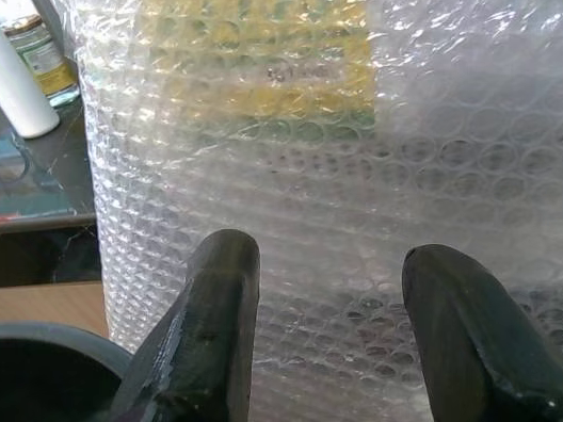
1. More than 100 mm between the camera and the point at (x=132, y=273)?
Yes.
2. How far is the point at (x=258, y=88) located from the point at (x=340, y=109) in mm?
The point at (x=258, y=88) and the point at (x=340, y=109) are 25 mm apart.
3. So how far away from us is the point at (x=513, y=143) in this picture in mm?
From the viewpoint of this photo, the point at (x=513, y=143) is 106 mm away.
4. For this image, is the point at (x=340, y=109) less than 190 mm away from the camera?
Yes.
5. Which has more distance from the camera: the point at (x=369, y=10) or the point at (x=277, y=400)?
Between the point at (x=277, y=400) and the point at (x=369, y=10), the greater distance from the camera belongs to the point at (x=277, y=400).
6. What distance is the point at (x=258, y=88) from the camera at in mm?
From where the picture was taken, the point at (x=258, y=88) is about 128 mm away.
